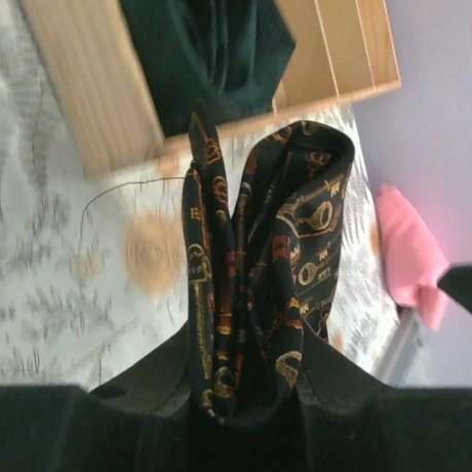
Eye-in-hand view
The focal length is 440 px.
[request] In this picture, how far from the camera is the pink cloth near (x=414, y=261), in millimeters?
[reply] Its depth is about 534 mm.
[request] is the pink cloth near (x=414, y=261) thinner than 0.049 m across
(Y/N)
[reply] N
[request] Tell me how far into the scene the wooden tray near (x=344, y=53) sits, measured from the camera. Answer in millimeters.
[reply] 435 mm.
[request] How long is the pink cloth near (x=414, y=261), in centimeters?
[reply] It's 16.7 cm long.
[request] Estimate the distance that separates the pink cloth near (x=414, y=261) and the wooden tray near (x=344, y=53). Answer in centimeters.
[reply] I'd say 25.2 cm.
